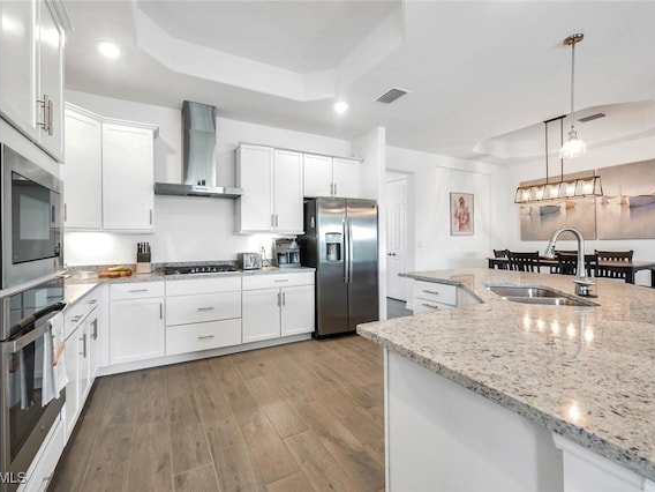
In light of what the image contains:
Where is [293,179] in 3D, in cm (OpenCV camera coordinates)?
(-44, -85, 382)

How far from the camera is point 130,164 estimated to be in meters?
2.88

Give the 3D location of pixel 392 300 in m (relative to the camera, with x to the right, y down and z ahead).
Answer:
(1.29, 1.09, 6.06)

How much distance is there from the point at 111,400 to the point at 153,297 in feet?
2.92

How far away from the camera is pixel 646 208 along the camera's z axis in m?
4.62

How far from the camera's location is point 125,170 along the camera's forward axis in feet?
9.37

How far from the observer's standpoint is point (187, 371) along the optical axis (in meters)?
2.80

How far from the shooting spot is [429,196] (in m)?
5.52

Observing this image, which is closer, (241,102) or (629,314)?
(629,314)

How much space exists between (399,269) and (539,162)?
3.36 metres

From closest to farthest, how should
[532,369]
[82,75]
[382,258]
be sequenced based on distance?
[532,369], [82,75], [382,258]

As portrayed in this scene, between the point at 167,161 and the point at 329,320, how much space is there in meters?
2.68

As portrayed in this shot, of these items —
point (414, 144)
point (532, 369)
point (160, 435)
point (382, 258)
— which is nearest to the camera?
point (532, 369)

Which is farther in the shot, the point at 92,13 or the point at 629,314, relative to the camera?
the point at 92,13

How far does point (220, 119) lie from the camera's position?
370cm

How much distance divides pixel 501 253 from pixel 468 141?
78.4 inches

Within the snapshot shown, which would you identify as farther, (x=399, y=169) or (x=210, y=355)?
(x=399, y=169)

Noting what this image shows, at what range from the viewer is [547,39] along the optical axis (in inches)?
94.4

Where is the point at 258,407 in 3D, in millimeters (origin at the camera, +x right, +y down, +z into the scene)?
(-516, 1199, 2219)

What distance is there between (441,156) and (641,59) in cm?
303

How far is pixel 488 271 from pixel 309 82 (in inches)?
105

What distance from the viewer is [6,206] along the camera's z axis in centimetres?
95

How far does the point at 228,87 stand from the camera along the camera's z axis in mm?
2951
